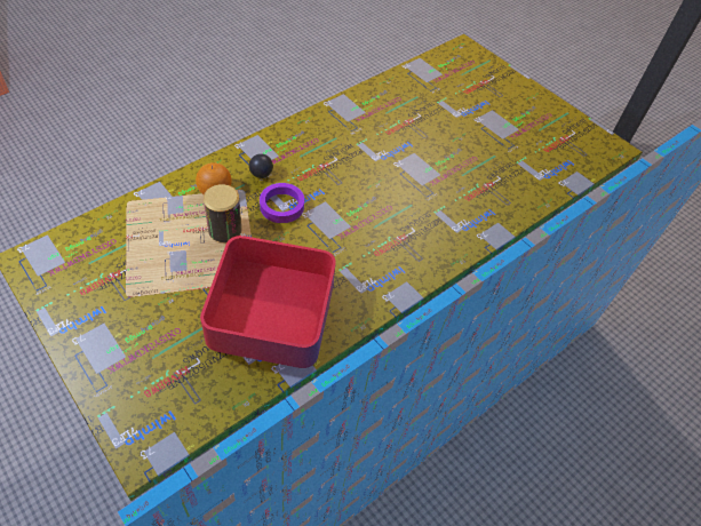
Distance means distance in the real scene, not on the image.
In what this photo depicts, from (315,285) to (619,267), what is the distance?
0.814 m

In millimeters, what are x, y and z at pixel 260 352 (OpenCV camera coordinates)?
(-167, 166, 1161)

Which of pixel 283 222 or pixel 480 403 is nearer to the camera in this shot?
pixel 283 222

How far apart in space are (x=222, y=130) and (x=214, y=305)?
4.688ft

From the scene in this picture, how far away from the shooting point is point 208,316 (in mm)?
1181

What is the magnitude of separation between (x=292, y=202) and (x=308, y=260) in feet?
0.674

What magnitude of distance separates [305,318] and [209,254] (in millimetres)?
259

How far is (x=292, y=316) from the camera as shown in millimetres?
1246

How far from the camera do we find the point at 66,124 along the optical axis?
2440 mm

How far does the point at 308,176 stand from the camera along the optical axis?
1.484m

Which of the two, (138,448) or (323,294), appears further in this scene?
(323,294)

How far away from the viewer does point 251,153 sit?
1.516 m

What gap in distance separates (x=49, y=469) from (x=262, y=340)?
928 millimetres

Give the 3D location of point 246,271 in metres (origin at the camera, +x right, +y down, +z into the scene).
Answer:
(-0.217, 0.018, 1.301)

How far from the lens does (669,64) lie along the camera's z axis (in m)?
2.254

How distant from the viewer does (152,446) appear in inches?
42.05

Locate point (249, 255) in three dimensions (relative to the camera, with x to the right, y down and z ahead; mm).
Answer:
(-209, -16, 1299)

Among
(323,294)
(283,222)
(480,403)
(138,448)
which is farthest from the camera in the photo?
(480,403)

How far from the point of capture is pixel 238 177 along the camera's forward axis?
1465mm

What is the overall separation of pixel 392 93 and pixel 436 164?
27.8cm

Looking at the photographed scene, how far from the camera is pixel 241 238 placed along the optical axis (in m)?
1.257

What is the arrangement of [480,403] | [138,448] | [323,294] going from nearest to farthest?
[138,448]
[323,294]
[480,403]
